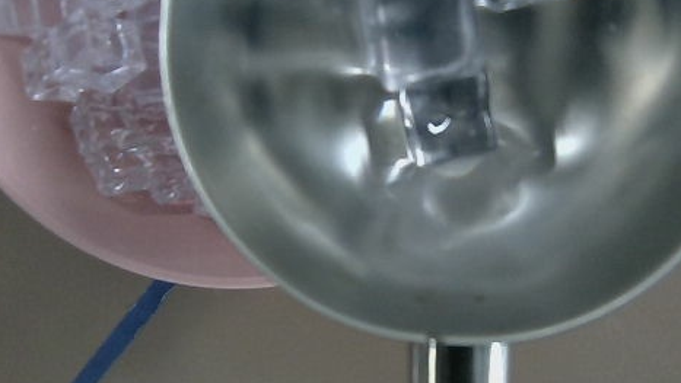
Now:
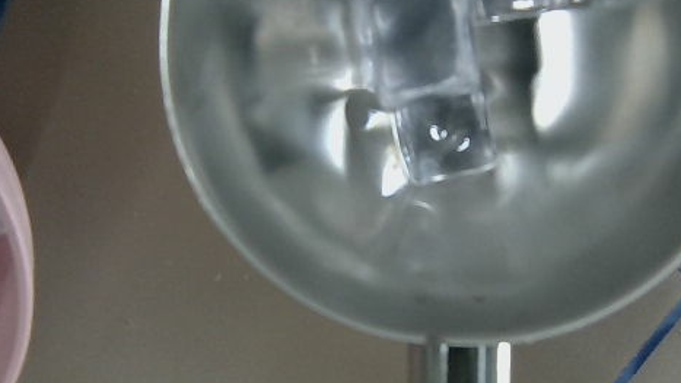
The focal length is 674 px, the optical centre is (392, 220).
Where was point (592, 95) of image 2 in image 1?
moved
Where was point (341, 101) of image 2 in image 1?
moved
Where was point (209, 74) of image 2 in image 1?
moved
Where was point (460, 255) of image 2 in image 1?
moved
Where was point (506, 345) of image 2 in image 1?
on the gripper
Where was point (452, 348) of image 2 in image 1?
moved
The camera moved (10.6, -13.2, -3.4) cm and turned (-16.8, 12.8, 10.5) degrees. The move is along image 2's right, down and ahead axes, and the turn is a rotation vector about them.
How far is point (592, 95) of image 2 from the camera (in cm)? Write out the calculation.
Same point in image 1: it moved, so can't triangulate
Depth ~ 13.6 cm
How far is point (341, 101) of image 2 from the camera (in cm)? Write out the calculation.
Same point in image 1: it moved, so can't triangulate
Depth ~ 13.6 cm
